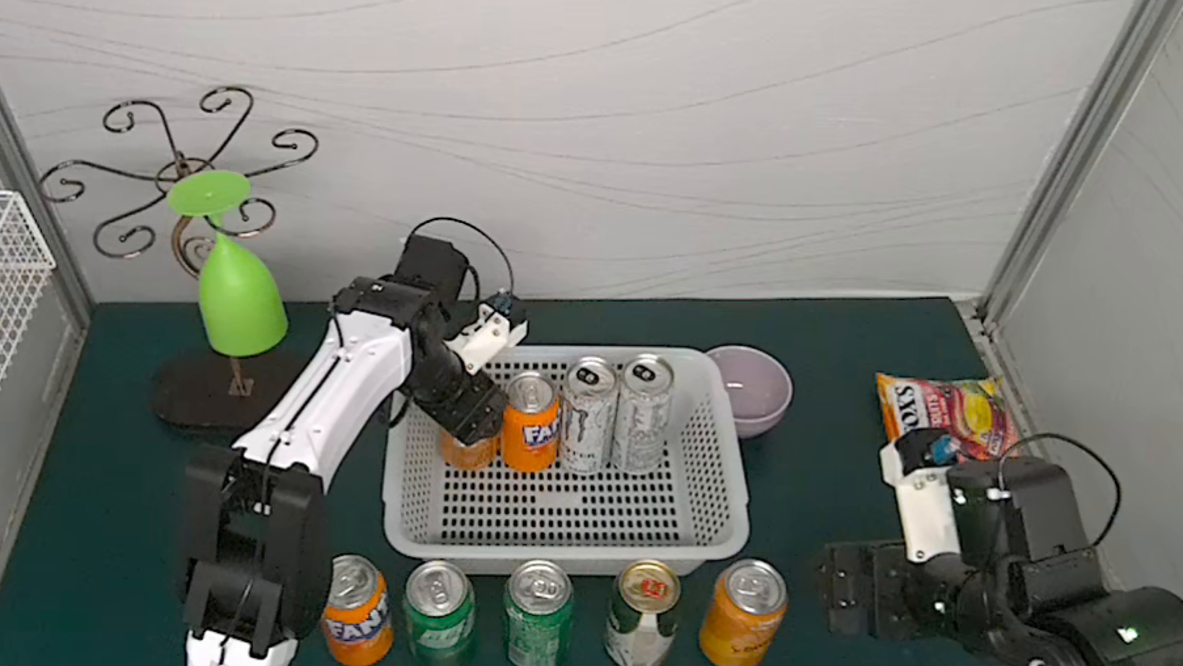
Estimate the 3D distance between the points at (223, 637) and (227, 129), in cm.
52.7
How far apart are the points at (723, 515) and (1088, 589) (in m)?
0.411
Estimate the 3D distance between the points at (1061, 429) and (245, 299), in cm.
96.5
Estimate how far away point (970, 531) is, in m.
0.587
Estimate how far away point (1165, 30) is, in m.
0.963
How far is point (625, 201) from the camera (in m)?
1.187
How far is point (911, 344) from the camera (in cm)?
122.0
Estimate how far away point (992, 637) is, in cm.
55.2
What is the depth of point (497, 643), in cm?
91.9
